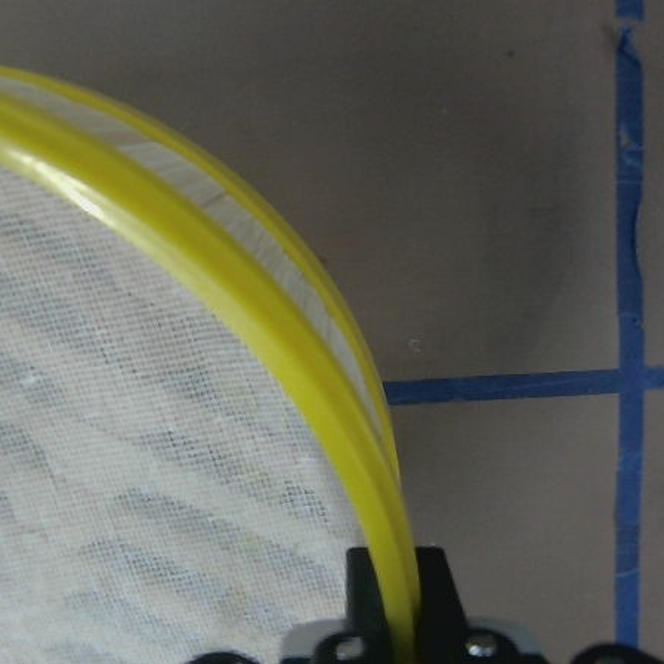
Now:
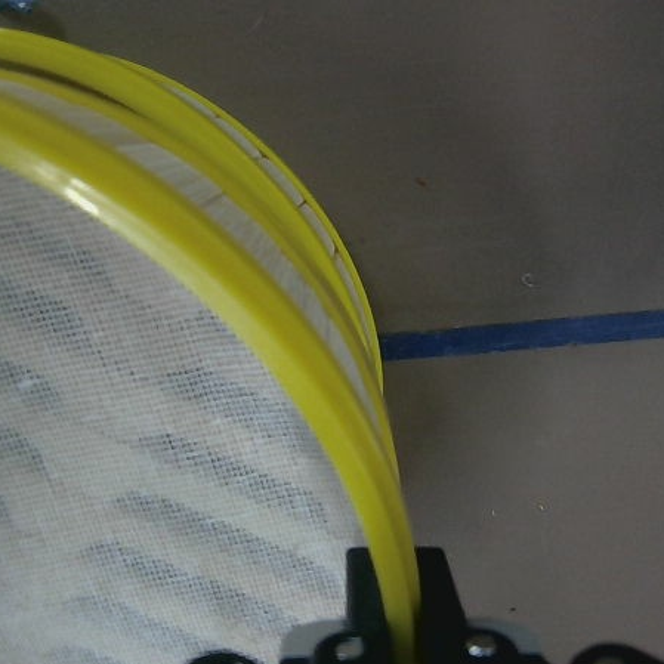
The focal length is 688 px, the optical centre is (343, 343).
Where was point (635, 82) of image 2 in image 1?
[502, 182]
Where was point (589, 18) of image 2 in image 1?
[462, 130]
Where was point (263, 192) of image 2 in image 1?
hidden
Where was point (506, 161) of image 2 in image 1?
[395, 246]
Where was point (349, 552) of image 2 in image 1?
moved
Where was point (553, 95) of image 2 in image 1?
[433, 192]
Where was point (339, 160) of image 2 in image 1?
hidden
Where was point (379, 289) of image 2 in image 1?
hidden
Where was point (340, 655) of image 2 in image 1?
on the gripper
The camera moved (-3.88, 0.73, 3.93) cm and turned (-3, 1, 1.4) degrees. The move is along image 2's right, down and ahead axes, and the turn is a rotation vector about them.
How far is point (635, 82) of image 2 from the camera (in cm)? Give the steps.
Same point in image 1: (502, 182)
Lens distortion: small
Corrected for the turn = (502, 182) rotated by (3, -1, -1.4) degrees = (487, 140)
Shift in x = 487 - 635 = -148 px
Pixels from centre = 487 - 343 = 144 px
Depth = (focal length * move right - pixels from centre * move ahead) / shift = (688 * (-3.88) - 144 * 3.93) / (-148) = (-2669.44 - 565.92) / (-148) = -3235.36 / (-148) = 21.9 cm
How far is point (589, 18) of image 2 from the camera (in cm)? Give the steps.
Same point in image 1: (462, 130)
Lens distortion: small
Corrected for the turn = (462, 130) rotated by (3, -1, -1.4) degrees = (446, 88)
Shift in x = 446 - 589 = -143 px
Pixels from centre = 446 - 343 = 103 px
Depth = (focal length * move right - pixels from centre * move ahead) / shift = (688 * (-3.88) - 103 * 3.93) / (-143) = (-2669.44 - 404.79) / (-143) = -3074.23 / (-143) = 21.5 cm
